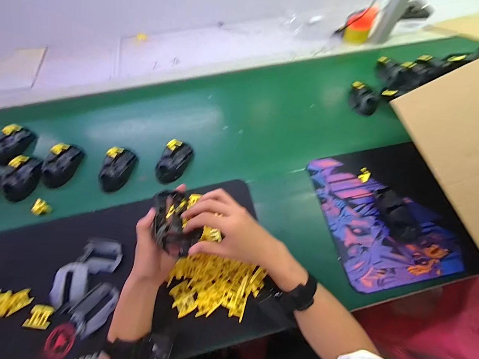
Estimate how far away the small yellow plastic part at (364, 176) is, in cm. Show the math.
Opposite edges: (359, 180), (369, 170)
Actual size ≈ 3.1 cm
Apparent size = √((369 − 359)² + (180 − 170)²) = 14 px
Focal length ≈ 220 px
Depth = focal length × actual size ÷ apparent size = 220 × 3.1 ÷ 14 = 48.7 cm
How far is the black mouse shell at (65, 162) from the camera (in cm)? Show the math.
Opposite edges: (73, 144), (47, 187)
Actual size ≈ 12.4 cm
Apparent size = √((73 − 47)² + (187 − 144)²) = 50 px
Depth = focal length × actual size ÷ apparent size = 220 × 12.4 ÷ 50 = 54.6 cm
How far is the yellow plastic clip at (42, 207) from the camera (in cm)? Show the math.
Opposite edges: (33, 203), (50, 212)
Actual size ≈ 4.2 cm
Apparent size = √((50 − 33)² + (212 − 203)²) = 19 px
Depth = focal length × actual size ÷ apparent size = 220 × 4.2 ÷ 19 = 48.6 cm
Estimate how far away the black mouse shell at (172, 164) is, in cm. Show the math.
Opposite edges: (184, 142), (163, 184)
Actual size ≈ 11.5 cm
Apparent size = √((184 − 163)² + (184 − 142)²) = 47 px
Depth = focal length × actual size ÷ apparent size = 220 × 11.5 ÷ 47 = 53.8 cm
